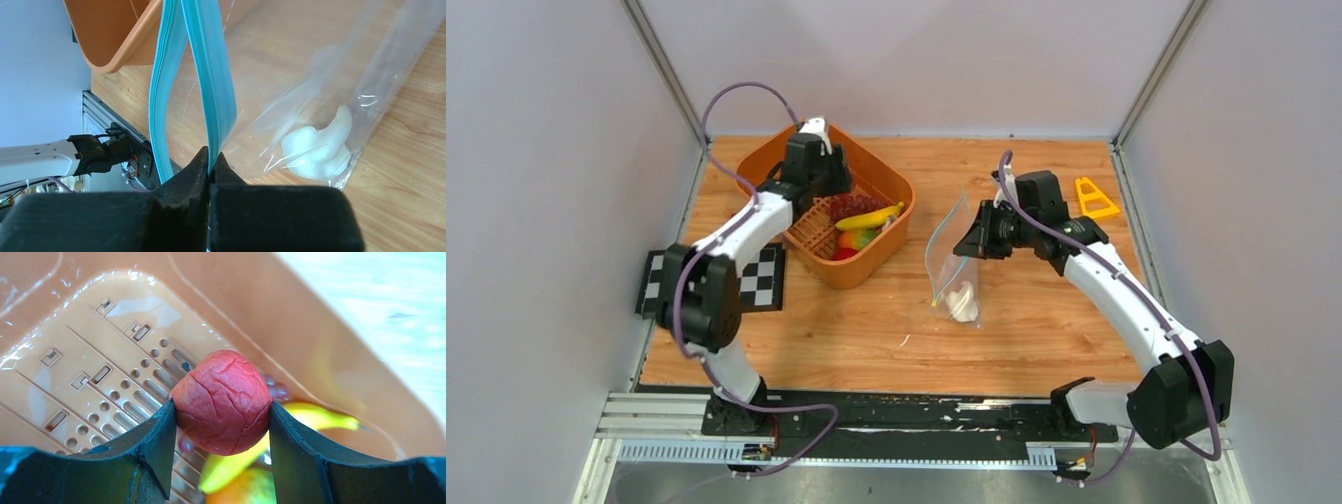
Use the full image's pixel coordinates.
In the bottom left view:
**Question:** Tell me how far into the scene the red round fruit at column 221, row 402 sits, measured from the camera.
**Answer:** About 11.9 centimeters.

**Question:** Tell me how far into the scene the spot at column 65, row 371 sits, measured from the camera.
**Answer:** About 23.4 centimeters.

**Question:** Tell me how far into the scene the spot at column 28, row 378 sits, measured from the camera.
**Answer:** About 22.4 centimeters.

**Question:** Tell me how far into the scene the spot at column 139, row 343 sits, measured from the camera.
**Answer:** About 25.7 centimeters.

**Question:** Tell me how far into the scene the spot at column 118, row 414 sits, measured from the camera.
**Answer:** About 24.5 centimeters.

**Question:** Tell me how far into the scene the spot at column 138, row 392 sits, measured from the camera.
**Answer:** About 25.2 centimeters.

